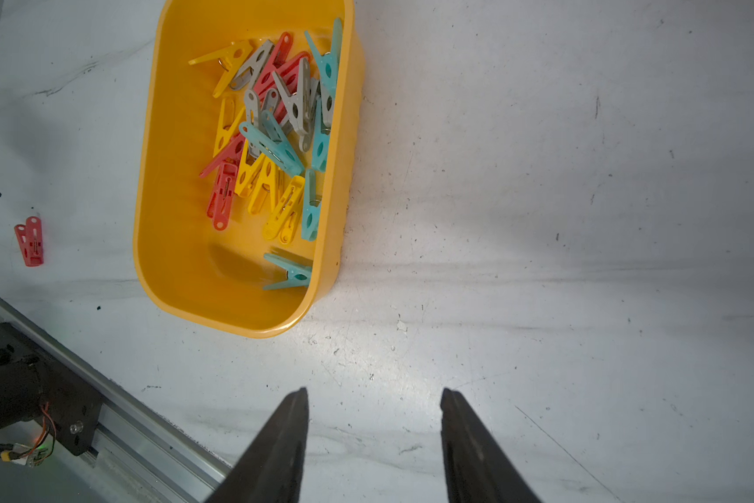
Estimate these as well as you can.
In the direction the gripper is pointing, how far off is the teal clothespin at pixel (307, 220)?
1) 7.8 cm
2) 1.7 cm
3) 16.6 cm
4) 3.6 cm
3)
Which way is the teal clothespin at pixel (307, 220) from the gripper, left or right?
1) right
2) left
2)
